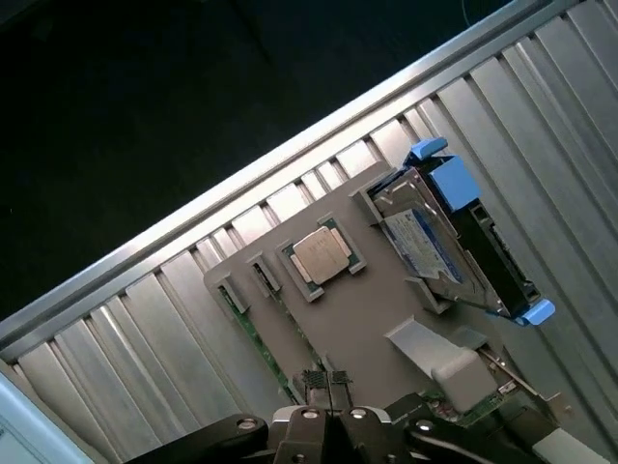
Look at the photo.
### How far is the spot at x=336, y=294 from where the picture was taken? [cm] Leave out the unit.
35.8

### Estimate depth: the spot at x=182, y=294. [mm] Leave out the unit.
359

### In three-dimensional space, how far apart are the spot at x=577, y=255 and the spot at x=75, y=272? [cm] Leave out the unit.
123.7

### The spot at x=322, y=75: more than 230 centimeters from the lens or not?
no

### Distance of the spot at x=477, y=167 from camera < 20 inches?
yes

